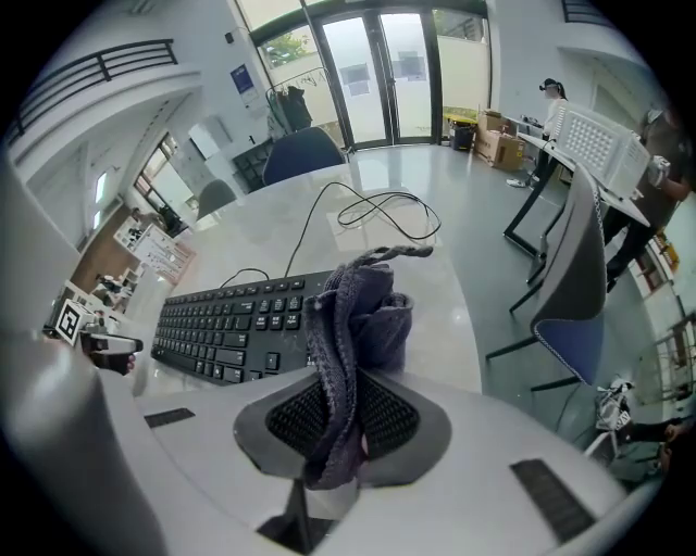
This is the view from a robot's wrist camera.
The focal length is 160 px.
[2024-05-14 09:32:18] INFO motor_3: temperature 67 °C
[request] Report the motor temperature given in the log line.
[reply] The motor temperature is 67 °C.
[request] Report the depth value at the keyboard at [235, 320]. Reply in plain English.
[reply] The keyboard at [235, 320] appears at a camera distance of 0.171 meters.
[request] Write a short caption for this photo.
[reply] A gripper holds a dark cloth item above a white table in a bright, high-ceilinged room.
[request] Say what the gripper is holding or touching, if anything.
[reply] The gripper is holding a dark, bunched-up piece of fabric.
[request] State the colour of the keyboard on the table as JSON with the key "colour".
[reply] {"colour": "black"}
